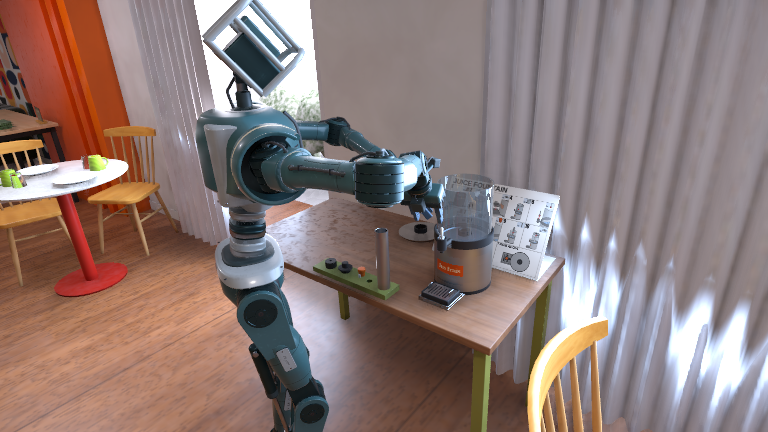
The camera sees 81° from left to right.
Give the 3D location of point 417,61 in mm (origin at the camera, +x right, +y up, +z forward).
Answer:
(146, 675, 1979)

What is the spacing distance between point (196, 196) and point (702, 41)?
314.8 cm

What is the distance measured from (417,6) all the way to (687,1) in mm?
996

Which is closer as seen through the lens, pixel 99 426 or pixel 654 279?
pixel 654 279

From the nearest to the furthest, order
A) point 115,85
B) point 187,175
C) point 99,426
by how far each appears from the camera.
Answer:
point 99,426
point 187,175
point 115,85

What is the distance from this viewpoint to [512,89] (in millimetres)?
1654

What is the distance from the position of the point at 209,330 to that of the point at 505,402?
5.342 ft

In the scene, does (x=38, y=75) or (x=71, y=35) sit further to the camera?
(x=38, y=75)

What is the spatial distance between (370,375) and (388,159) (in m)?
1.651

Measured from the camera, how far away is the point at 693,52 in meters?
1.280

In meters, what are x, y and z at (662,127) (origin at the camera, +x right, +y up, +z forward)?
(0.835, 0.265, 1.358)

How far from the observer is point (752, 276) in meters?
1.340

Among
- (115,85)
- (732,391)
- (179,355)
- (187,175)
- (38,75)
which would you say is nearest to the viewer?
(732,391)

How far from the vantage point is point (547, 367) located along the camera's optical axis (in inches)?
37.92

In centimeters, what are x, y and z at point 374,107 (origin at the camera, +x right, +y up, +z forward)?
(-4.7, 53.1, 221.7)

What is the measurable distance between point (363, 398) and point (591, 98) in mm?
1542

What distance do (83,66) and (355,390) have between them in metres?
3.421

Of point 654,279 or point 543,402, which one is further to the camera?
point 654,279

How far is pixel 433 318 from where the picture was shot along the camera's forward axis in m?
1.381

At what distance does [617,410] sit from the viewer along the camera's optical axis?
5.962 feet

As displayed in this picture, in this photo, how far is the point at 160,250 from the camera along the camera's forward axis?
11.507 feet

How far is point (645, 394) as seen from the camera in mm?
1692

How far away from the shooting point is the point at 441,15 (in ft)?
6.027
